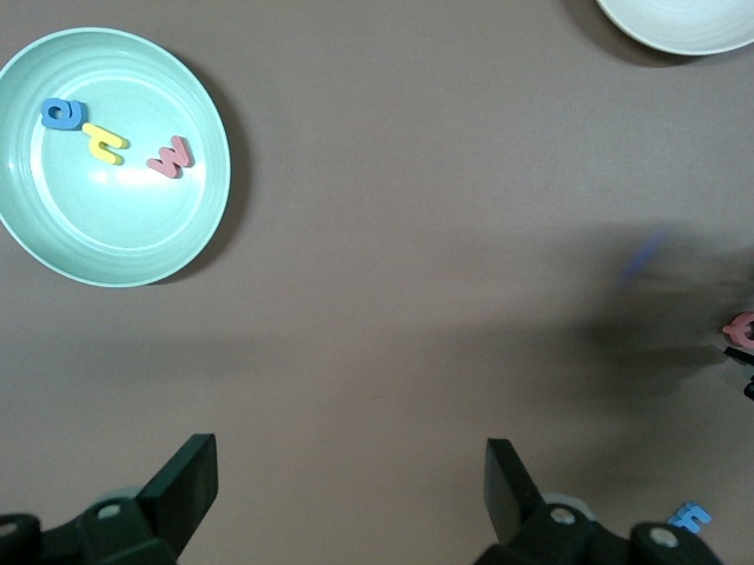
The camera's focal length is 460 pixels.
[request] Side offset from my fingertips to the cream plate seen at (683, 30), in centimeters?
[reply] Right 24.7 cm.
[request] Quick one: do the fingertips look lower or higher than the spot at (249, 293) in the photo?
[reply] Lower.
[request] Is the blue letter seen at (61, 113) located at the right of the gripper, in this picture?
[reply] Nope.
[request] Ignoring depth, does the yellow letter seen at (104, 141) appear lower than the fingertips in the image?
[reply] Nope.
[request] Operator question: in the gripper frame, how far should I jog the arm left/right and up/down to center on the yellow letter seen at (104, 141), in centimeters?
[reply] Left 21.7 cm, up 16.3 cm.
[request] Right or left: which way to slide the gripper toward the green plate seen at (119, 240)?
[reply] Left.
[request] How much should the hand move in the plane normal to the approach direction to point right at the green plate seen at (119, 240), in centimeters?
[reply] Left 21.4 cm, up 8.2 cm.
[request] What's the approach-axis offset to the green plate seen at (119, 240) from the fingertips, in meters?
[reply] Approximately 0.232 m.
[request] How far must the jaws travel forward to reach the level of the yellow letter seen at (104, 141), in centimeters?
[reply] Approximately 22.2 cm.
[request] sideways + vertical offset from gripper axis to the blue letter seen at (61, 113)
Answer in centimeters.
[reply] Left 25.2 cm, up 18.6 cm.
